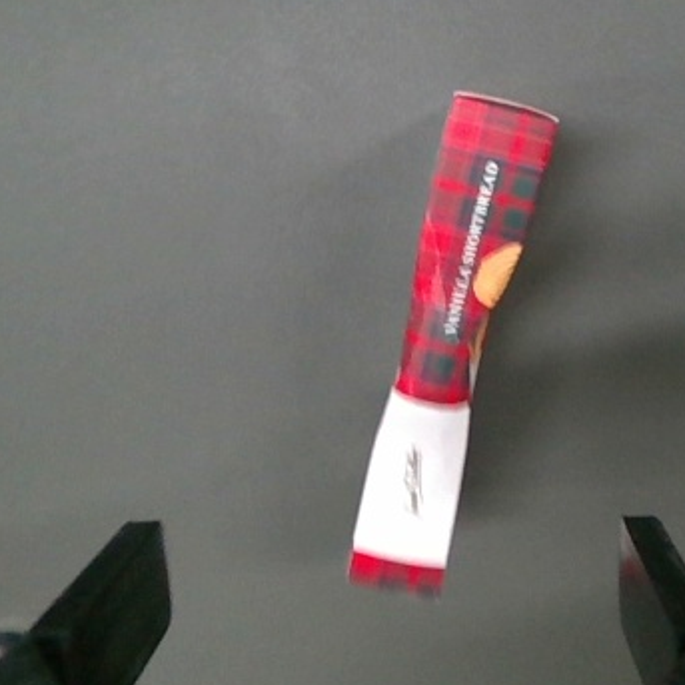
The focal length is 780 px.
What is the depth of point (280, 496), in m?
0.436
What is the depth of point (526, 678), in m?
0.454
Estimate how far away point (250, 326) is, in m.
0.417
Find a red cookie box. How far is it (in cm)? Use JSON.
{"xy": [450, 342], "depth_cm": 30.2}
